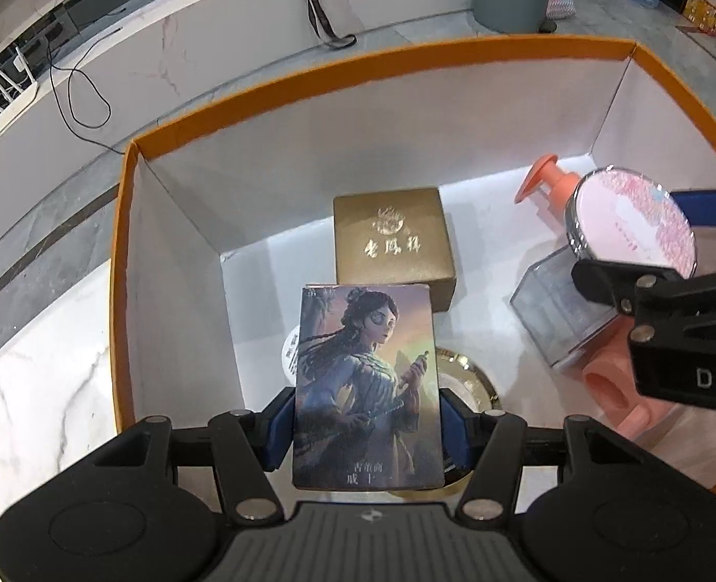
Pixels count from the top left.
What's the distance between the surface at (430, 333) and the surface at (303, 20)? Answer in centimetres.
In the real scene, the surface at (430, 333) and the surface at (303, 20) are separated by 114.1 centimetres, point to point.
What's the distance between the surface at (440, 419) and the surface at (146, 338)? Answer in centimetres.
In the real scene, the surface at (440, 419) and the surface at (146, 338) are separated by 11.3 centimetres, point to point.
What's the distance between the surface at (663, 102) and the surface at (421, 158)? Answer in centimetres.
In the real scene, the surface at (663, 102) and the surface at (421, 158) are separated by 16.2 centimetres, point to point.
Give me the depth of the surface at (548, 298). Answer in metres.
Looking through the camera, the surface at (548, 298) is about 0.170 metres away.
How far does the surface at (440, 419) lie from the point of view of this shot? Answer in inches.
The camera sees the surface at (440, 419) at a depth of 5.2 inches.
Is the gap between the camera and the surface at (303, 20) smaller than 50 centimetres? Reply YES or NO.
NO.
